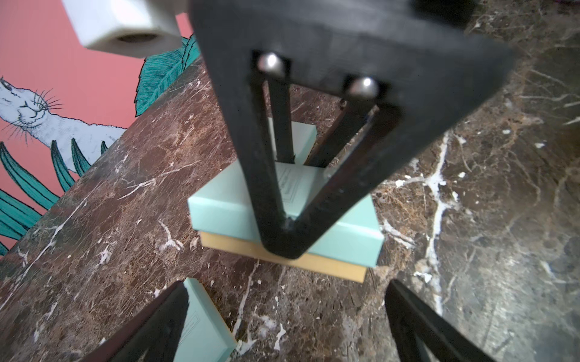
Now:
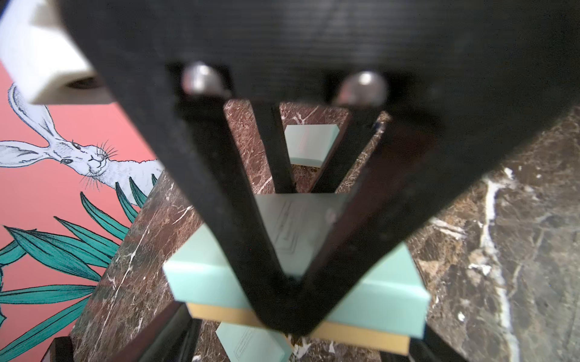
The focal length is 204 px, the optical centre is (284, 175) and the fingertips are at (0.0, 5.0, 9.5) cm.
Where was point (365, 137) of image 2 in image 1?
[357, 124]
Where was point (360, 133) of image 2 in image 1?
[354, 121]
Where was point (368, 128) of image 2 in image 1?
[361, 118]
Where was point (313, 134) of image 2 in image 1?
[296, 128]
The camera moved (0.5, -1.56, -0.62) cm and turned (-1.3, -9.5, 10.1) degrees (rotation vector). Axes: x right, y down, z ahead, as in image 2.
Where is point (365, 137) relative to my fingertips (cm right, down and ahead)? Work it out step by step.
Match in image 1: (357, 124)
Lens distortion: small
Without the rotation = (357, 124) rotated by (1.3, 9.5, -10.1) degrees = (387, 99)
Disparity in y = 99 - 137 = -38 px
Pixels from centre = 99 - 175 = -76 px
Depth = (focal length * move down - pixels from centre * move ahead) / disparity = (204 * (-1.56) - (-76) * (-0.62)) / (-38) = (-318.24 - 47.12) / (-38) = -365.36 / (-38) = 9.6 cm
Right of the camera = (x - centre x) * depth / focal length = (365 - 284) * 9.6 / 204 = 3.8 cm
Down from the camera = (y - centre y) * depth / focal length = (137 - 175) * 9.6 / 204 = -1.8 cm
From the fingertips = (right, down, depth) - fingertips = (3.8, -1.8, 9.6) - (0.0, 5.0, 9.5) = (3.8, -6.8, 0.1) cm
Is that point where the fingertips would close? no
